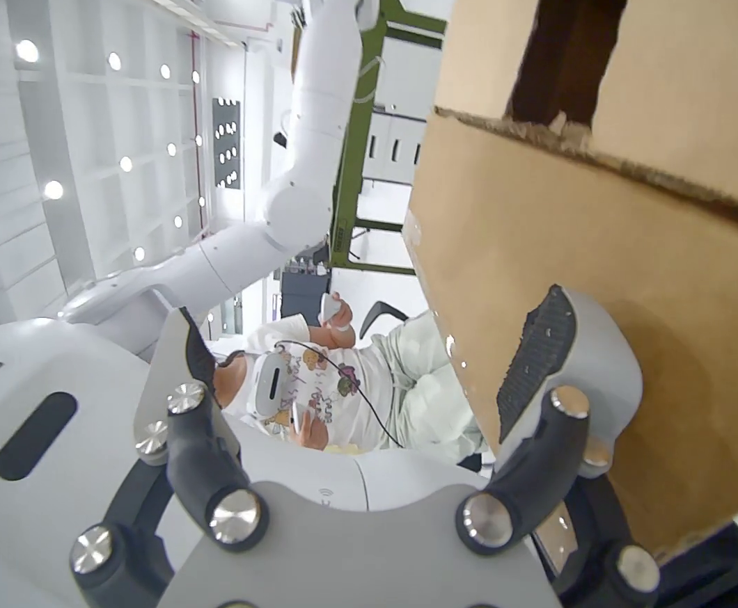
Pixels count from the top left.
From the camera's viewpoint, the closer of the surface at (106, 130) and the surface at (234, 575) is the surface at (234, 575).
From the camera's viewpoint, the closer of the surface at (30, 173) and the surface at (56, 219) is the surface at (30, 173).
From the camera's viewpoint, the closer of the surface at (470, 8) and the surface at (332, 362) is the surface at (470, 8).
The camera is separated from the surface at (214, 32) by 5.49 metres.
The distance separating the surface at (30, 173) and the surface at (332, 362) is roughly 5.66 metres.
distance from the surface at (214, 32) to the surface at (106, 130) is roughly 2.69 metres
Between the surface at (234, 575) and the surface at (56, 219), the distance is 6.52 metres.
